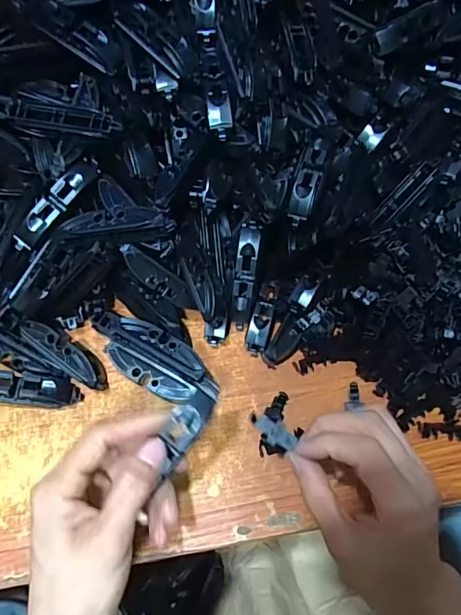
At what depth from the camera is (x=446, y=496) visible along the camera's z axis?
12.61 inches

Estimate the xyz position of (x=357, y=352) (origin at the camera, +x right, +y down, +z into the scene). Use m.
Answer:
(0.096, 0.034, 0.358)

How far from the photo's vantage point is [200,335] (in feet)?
1.214

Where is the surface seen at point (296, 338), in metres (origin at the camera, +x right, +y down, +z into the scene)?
(0.050, 0.024, 0.355)

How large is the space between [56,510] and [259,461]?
142 millimetres

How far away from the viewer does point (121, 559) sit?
22.6 centimetres

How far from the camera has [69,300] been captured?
0.342m

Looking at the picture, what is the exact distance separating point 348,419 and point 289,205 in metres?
0.164

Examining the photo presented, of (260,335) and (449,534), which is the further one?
(449,534)

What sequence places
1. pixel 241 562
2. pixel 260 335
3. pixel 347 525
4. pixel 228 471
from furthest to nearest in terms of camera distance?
pixel 241 562 > pixel 260 335 > pixel 228 471 > pixel 347 525

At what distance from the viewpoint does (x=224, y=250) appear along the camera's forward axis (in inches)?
14.23

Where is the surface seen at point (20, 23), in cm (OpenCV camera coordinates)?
(-14.8, -20.0, 33.4)

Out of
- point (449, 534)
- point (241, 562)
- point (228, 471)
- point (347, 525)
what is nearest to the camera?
point (347, 525)

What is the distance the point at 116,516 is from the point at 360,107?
0.316 meters

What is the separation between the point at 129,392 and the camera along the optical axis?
0.348 m

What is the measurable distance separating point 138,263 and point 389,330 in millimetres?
186

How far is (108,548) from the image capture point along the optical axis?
224 millimetres

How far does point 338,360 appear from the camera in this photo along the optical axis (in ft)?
1.190

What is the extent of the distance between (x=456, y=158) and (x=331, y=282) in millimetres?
139

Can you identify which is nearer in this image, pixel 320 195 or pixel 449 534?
pixel 320 195

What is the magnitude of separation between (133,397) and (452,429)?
0.757 feet

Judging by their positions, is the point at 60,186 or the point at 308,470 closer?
the point at 308,470

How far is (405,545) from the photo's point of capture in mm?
237
